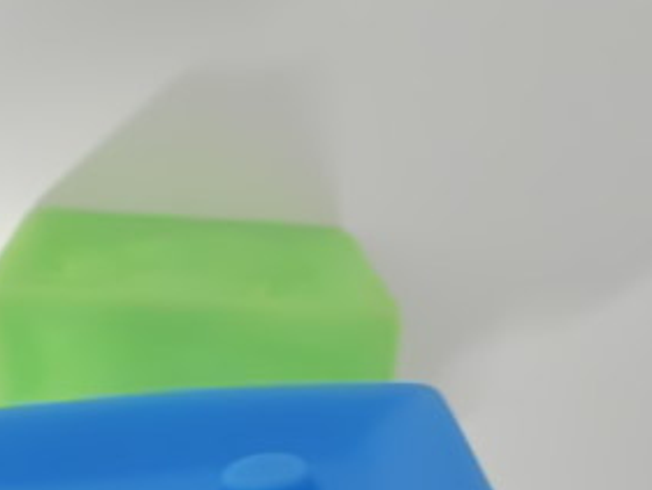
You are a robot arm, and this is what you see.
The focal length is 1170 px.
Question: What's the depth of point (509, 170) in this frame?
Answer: 20.1cm

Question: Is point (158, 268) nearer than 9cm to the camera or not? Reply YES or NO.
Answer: NO

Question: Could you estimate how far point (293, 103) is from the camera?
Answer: 19.5cm

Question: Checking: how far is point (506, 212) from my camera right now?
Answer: 20.2cm

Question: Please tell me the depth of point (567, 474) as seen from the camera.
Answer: 21.3cm

